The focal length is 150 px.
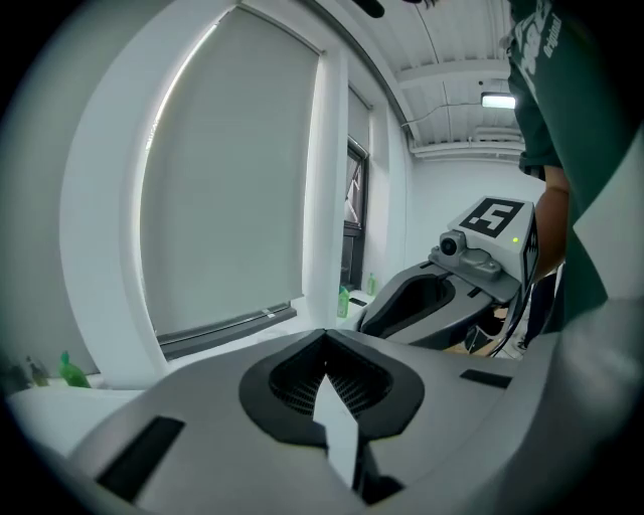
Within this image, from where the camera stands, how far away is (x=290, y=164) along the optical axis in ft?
2.284

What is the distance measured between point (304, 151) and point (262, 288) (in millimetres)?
760

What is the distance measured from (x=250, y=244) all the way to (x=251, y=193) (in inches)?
8.74

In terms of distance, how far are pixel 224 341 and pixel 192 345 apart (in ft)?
0.522

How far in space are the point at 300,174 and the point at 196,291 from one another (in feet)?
2.406

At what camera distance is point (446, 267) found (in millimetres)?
125

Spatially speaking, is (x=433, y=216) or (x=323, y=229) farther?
(x=433, y=216)

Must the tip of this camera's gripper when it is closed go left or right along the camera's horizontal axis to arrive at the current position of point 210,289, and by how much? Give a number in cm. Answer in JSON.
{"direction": "left", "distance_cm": 45.4}

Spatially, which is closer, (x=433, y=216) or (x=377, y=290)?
(x=377, y=290)

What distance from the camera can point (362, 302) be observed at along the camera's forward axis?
1225mm

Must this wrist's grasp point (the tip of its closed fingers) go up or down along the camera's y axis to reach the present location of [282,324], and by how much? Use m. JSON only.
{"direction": "down", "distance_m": 0.350}

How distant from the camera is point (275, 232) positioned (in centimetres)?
70.8

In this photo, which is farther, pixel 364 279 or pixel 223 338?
pixel 364 279

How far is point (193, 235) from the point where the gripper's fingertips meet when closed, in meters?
0.598

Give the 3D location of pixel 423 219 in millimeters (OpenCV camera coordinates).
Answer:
(1626, -627, 2197)

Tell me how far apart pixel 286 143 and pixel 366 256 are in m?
1.192

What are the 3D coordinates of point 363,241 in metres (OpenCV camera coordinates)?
(0.398, -0.160, 1.481)

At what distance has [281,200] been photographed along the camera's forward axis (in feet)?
2.301

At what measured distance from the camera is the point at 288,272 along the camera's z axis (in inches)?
31.28

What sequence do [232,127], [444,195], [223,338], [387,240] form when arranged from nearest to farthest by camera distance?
1. [232,127]
2. [223,338]
3. [387,240]
4. [444,195]

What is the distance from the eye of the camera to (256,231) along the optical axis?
0.635m

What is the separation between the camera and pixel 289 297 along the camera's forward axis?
80.9cm

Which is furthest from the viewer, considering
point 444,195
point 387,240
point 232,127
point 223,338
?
point 444,195

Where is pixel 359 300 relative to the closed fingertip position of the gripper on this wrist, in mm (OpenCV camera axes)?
(305, 315, 1166)

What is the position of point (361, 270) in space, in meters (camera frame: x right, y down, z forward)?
(0.392, 0.125, 1.538)

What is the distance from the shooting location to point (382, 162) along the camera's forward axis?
124.8cm

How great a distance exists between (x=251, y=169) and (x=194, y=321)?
663 mm
